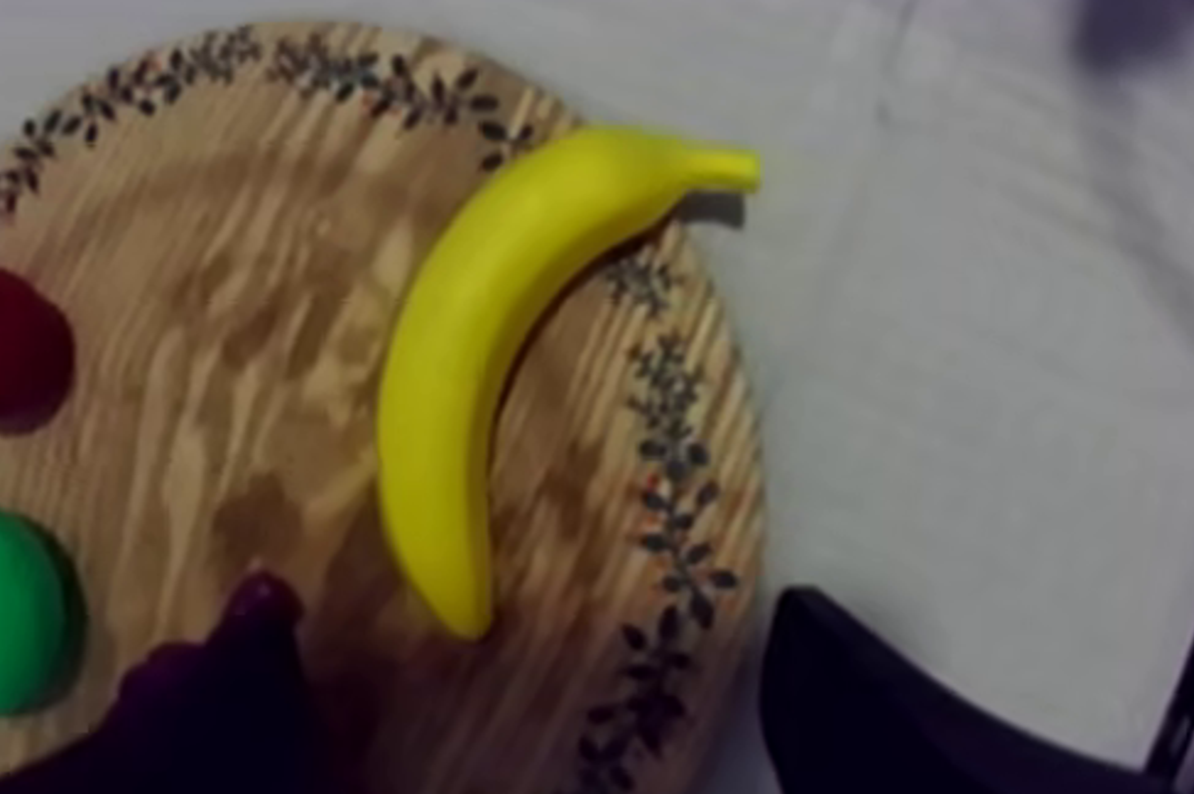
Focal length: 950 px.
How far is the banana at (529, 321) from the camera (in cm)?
26.6
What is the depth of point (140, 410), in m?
0.304
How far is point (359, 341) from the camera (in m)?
0.296
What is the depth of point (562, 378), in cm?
27.8
